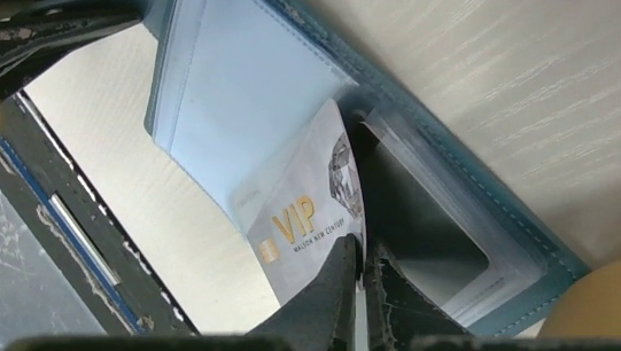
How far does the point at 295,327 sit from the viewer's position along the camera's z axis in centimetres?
8.1

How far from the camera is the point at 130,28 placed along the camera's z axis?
209 mm

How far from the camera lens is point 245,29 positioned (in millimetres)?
158

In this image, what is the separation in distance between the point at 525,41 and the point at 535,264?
5.6 cm

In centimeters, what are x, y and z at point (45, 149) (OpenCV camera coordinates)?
(-15.5, -1.5, 31.2)

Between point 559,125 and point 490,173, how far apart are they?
0.076 ft

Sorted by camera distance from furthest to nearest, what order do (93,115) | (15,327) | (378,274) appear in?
(15,327), (93,115), (378,274)

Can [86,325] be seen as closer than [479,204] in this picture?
No

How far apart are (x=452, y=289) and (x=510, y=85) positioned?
0.061 metres

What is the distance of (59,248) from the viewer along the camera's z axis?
360 millimetres

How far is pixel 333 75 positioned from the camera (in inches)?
5.70

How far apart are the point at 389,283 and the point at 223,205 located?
12.0cm

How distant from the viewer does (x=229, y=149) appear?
191 mm

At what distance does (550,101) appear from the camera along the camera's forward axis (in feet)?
0.376

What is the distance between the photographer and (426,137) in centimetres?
13.7

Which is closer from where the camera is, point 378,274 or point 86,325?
point 378,274

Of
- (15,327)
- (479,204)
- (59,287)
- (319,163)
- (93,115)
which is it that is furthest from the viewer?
(15,327)

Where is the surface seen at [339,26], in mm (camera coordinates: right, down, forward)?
(9, -43, 145)

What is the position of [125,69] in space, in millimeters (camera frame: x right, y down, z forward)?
(-78, -45, 224)

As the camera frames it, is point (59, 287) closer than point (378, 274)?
No

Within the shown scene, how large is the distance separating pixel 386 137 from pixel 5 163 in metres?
0.301

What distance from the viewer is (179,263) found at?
270 millimetres

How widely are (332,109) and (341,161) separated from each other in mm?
15
